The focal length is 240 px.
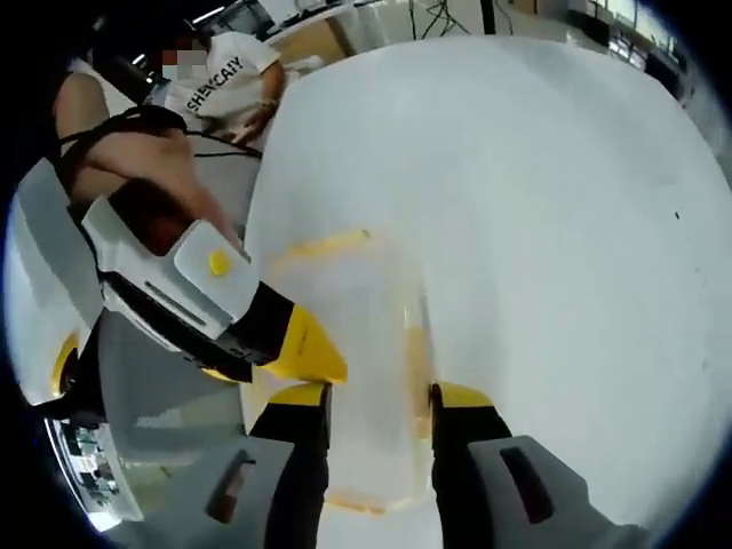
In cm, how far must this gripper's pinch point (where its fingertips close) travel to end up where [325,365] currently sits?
4.8

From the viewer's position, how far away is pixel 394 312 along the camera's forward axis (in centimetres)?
20.1

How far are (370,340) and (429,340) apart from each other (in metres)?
0.050

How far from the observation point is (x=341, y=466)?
0.175 m

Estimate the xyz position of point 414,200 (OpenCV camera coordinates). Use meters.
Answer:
(0.037, -0.074, 0.222)

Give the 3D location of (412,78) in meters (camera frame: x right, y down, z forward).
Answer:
(0.057, -0.315, 0.283)

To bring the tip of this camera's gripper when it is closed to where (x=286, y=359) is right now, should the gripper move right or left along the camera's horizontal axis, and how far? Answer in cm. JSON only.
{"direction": "left", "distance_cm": 4.4}

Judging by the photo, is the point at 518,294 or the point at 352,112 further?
the point at 352,112

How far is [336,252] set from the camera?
0.233 metres

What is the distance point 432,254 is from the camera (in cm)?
20.3

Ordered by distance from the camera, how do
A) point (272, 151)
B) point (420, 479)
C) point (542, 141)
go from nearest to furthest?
point (420, 479) → point (542, 141) → point (272, 151)

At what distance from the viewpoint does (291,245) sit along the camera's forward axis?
254 millimetres

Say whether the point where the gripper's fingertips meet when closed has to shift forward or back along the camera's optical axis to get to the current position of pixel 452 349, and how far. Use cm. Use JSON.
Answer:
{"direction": "forward", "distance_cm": 5.1}

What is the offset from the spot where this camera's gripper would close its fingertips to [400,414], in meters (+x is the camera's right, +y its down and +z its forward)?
(0.009, 0.056, 0.048)

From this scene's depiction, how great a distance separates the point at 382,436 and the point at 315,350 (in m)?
0.136

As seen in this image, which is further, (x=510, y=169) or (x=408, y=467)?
(x=510, y=169)

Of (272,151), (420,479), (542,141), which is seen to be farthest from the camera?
(272,151)

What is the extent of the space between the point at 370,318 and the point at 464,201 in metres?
0.137

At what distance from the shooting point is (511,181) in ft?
0.645

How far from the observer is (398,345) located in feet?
0.630

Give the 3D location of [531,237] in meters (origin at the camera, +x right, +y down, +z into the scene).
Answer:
(0.136, -0.036, 0.179)

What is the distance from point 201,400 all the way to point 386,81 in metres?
0.527

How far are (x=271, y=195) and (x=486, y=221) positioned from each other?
0.263 metres

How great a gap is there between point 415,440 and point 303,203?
270 millimetres

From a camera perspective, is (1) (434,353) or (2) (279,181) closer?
(1) (434,353)

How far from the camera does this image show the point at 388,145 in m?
0.251

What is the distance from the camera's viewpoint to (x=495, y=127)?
0.217 metres
